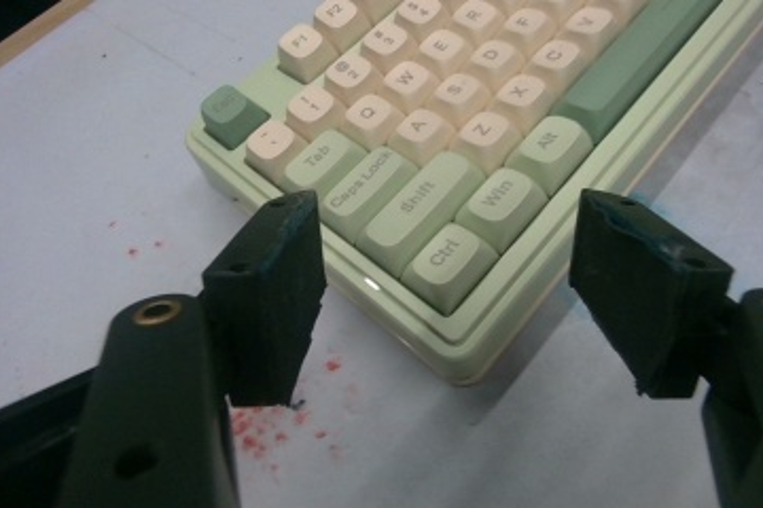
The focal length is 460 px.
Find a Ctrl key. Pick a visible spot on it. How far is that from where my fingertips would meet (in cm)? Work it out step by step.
Where the fingertips would meet: pixel (444, 234), depth ≈ 10.8 cm
Ctrl key: pixel (450, 265), depth ≈ 12.2 cm
Ahead = object depth - fingertip depth = 12.2 - 10.8 = 1.4 cm
Right of the fingertips ≈ 0.2 cm
Down from the fingertips ≈ 0.8 cm
Straight-line distance = √(ahead² + right² + down²) = √(1.4² + 0.2² + 0.8²) = 1.6 cm
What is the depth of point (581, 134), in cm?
13.4
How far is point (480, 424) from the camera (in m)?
0.128
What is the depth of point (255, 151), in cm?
15.2
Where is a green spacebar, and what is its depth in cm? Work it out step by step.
Location: (596, 100)
Edge pixels: (617, 40), (656, 73)
Size in pixels = √((656 - 617)² + (73 - 40)²) = 51 px
True size ≈ 1.6 cm
Depth = focal length × true size / size in pixels = 460 × 1.6 / 51 = 14.4 cm
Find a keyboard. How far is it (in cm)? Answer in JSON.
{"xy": [448, 111], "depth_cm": 15.0}
